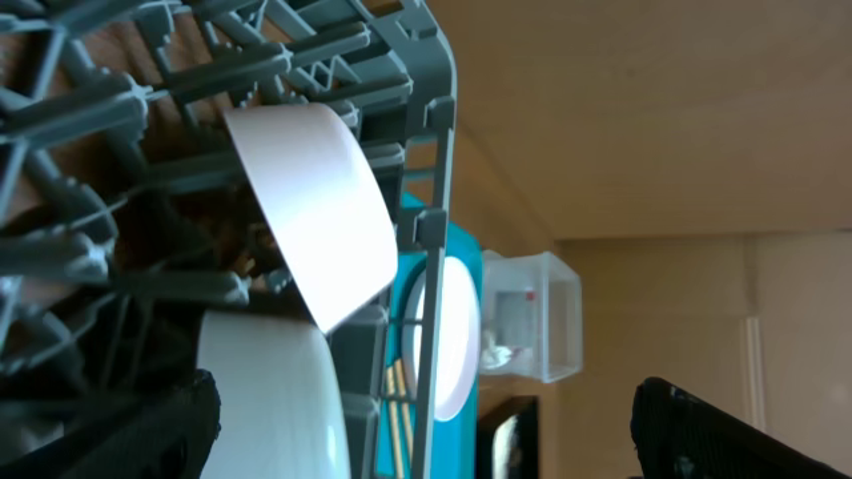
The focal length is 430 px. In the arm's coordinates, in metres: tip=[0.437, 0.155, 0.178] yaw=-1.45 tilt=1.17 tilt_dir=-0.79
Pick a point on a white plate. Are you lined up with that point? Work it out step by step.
White plate: at (312, 180)
Spot straight below the gripper: (61, 347)
Gap right in the picture: about 0.038 m
Gap up in the picture: about 0.068 m
Picture right, in the arm's axes = (cos(yaw), sin(yaw)) = (cos(-1.45), sin(-1.45)) = (0.121, -0.993)
Picture up, in the arm's axes = (-sin(yaw), cos(yaw)) = (0.993, 0.121)
Move = gap right * picture right + gap up * picture up = 0.038 * (0.121, -0.993) + 0.068 * (0.993, 0.121) = (0.072, -0.030) m
New position = tip + move = (0.437, 0.155) + (0.072, -0.030) = (0.509, 0.125) m
Distance to move = sqrt(0.072^2 + (-0.030)^2) = 0.078 m
Lined up (within 0.02 m)? 0.078 >= 0.02, so no
